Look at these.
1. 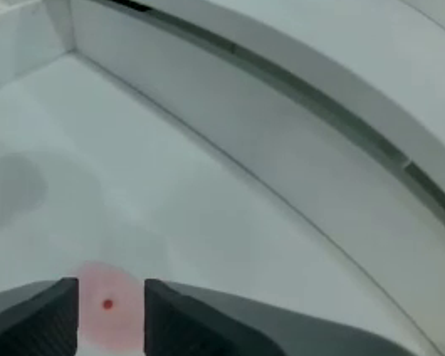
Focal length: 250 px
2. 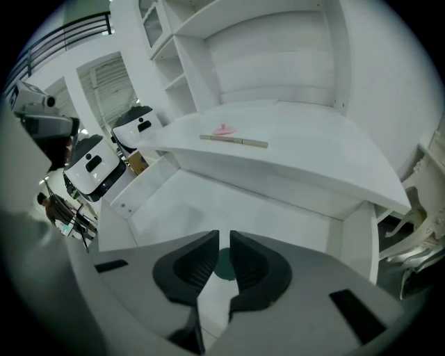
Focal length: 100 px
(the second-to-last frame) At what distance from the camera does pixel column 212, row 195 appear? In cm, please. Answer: 21
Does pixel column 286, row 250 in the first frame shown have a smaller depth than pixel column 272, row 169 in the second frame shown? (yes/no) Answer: No.
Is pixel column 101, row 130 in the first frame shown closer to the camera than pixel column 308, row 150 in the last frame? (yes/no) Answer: No.
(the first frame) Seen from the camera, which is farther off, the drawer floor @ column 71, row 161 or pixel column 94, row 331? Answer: drawer floor @ column 71, row 161
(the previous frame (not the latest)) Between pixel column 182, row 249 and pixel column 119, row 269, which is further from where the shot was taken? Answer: pixel column 182, row 249
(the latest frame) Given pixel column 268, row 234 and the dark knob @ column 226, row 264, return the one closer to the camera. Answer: dark knob @ column 226, row 264
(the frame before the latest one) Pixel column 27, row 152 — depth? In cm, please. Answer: 17
